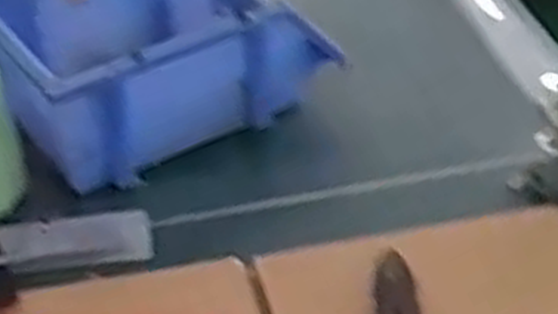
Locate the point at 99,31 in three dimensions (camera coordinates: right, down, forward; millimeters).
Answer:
(-108, -75, 660)

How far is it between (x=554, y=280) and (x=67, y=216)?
240 millimetres

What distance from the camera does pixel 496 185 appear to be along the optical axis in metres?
0.585

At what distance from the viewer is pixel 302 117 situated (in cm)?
63.7

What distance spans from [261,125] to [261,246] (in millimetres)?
108

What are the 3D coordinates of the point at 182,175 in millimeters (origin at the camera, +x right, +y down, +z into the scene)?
(-52, 10, 594)

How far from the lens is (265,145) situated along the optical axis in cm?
61.9

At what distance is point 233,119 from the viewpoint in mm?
610

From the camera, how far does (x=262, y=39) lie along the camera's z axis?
58.6cm

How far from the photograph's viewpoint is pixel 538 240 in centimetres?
53.3

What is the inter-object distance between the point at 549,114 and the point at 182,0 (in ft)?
0.750

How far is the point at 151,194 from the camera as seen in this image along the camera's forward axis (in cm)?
57.7

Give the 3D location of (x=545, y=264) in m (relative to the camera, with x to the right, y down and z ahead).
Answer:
(0.125, 0.050, 0.522)

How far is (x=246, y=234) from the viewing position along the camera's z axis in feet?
1.796

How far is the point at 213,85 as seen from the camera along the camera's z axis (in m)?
0.585

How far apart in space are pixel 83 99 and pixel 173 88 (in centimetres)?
5.2
